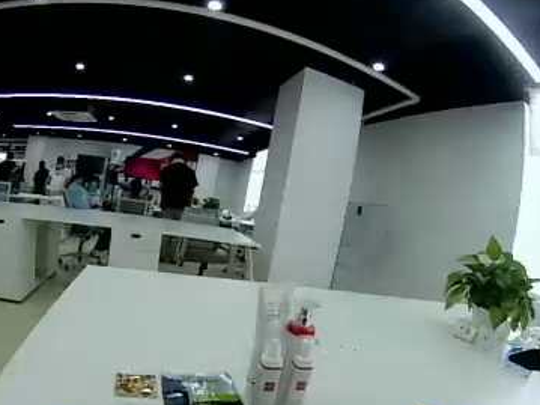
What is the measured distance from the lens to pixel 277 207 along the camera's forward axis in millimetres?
2970

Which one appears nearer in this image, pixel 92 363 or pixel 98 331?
pixel 92 363

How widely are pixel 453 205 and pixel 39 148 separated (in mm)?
6263

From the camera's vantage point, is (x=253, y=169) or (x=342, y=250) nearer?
(x=342, y=250)

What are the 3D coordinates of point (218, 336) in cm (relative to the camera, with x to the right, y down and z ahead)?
(-10.8, 28.1, 62.4)

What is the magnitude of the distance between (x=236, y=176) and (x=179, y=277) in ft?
14.377

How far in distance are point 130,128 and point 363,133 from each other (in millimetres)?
3865

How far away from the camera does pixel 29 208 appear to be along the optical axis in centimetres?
238.9

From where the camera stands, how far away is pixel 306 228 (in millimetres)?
2967

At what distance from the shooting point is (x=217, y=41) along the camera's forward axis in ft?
10.051

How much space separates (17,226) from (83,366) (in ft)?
7.165

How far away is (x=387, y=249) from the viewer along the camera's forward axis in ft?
10.661

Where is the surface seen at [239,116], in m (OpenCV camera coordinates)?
(-0.457, -1.396, 4.993)

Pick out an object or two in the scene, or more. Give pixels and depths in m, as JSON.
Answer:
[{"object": "skincare bottles", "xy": [270, 383], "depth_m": 0.375}, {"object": "white table", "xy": [384, 390], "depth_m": 0.497}, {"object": "potted plant", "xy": [492, 288], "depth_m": 0.876}]

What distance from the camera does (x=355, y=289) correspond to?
11.495 ft

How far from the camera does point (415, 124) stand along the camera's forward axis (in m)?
3.264

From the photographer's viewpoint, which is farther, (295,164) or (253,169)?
(253,169)

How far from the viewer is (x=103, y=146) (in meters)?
5.095
